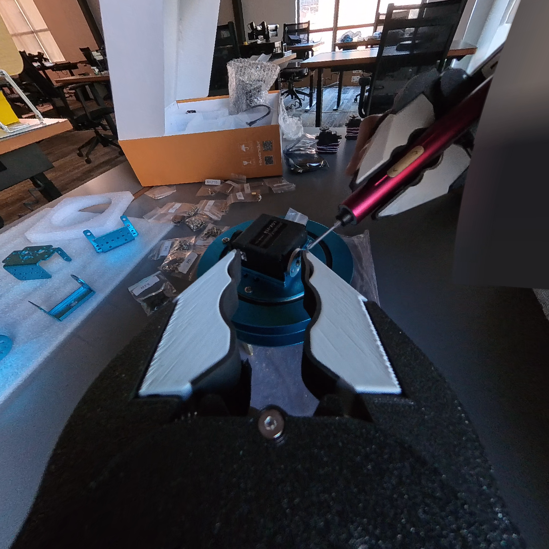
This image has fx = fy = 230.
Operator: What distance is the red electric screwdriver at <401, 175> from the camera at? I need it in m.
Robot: About 0.164 meters.
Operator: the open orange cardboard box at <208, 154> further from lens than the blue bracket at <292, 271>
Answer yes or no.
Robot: yes
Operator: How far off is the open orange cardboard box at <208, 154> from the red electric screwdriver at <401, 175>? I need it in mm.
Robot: Looks like 361 millimeters.
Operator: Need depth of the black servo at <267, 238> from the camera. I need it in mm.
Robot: Its depth is about 163 millimeters.
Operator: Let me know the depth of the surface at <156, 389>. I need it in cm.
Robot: Close to 6.2 centimeters.
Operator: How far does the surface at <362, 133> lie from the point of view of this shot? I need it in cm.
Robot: About 21.9 centimeters.
